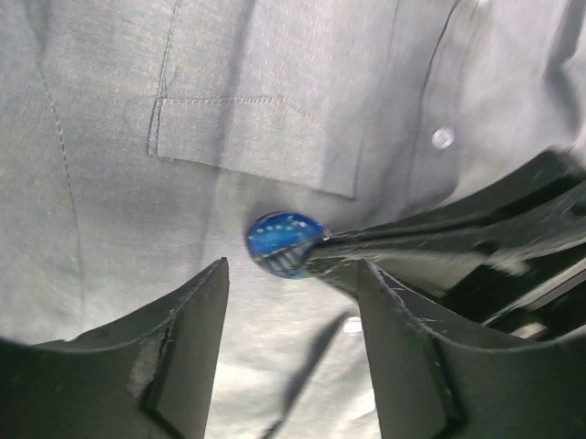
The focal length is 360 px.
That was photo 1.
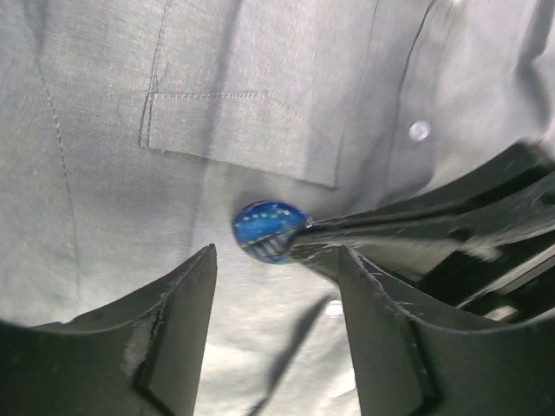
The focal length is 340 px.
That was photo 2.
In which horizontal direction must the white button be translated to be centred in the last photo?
left
